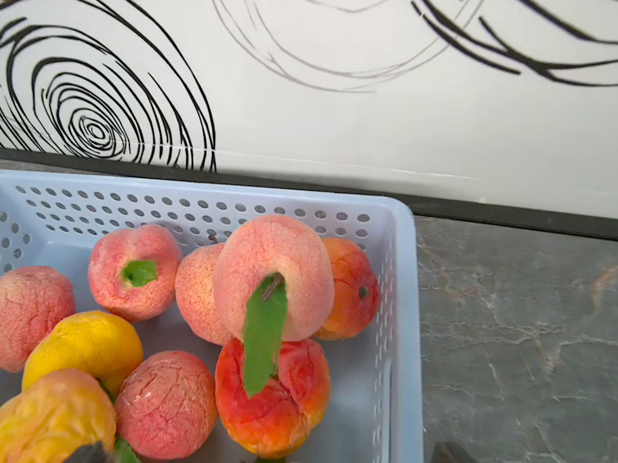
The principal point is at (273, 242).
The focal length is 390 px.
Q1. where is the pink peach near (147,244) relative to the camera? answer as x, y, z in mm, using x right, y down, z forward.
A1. [-86, 2, 276]

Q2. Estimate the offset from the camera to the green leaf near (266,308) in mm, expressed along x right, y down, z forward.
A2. [-1, 31, 187]

